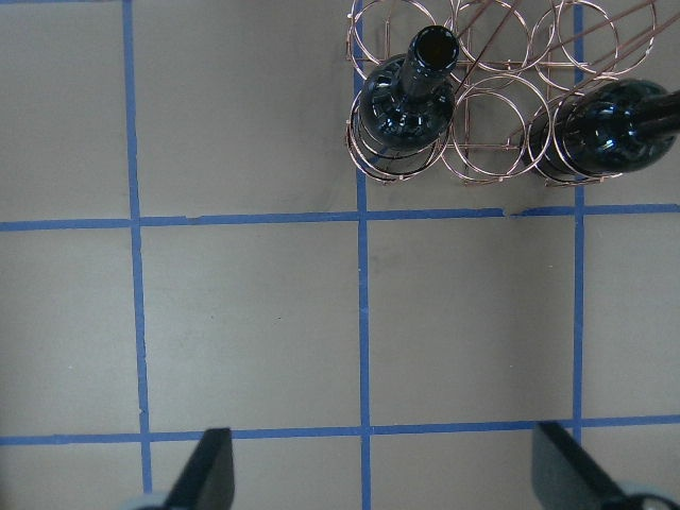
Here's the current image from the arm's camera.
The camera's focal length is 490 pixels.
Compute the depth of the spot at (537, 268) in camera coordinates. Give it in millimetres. About 538 mm
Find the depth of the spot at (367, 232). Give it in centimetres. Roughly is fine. About 53 cm
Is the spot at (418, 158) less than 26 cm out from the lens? No
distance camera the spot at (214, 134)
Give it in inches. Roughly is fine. About 21 in
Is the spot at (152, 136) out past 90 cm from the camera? No
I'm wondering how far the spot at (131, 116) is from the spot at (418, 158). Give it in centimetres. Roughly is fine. About 31 cm
